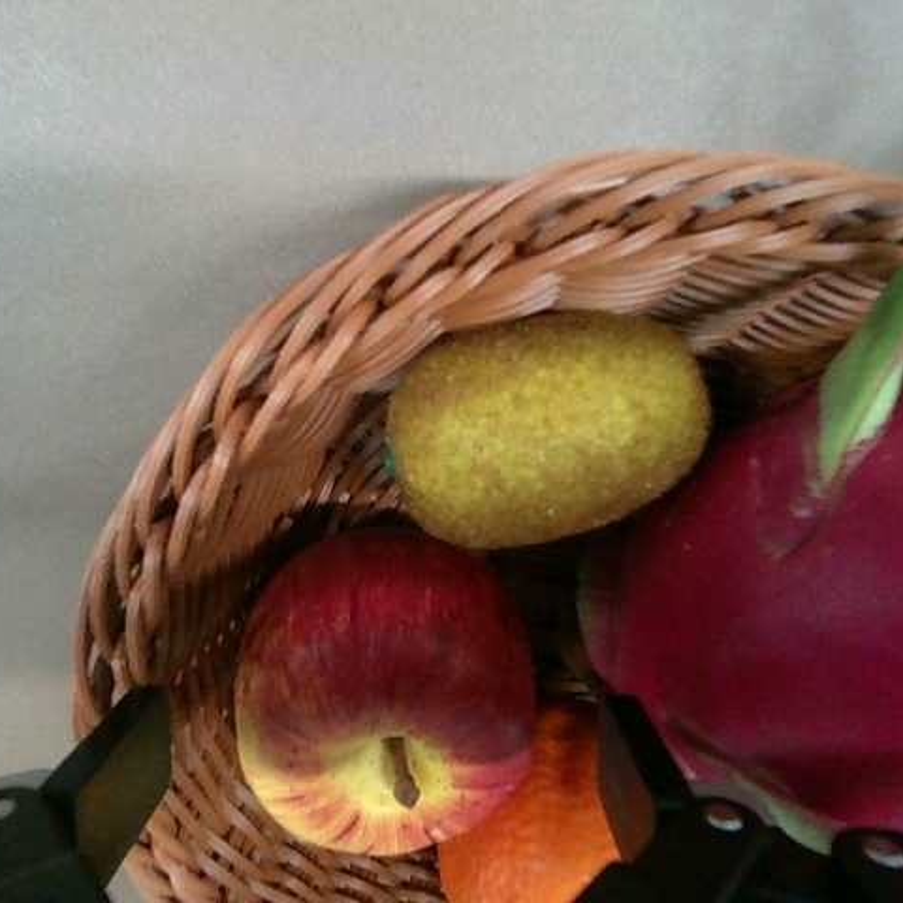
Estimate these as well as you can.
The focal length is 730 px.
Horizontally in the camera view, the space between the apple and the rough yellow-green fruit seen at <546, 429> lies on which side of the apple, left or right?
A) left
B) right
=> B)
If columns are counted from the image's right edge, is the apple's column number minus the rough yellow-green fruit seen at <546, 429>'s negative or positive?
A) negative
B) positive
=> B)
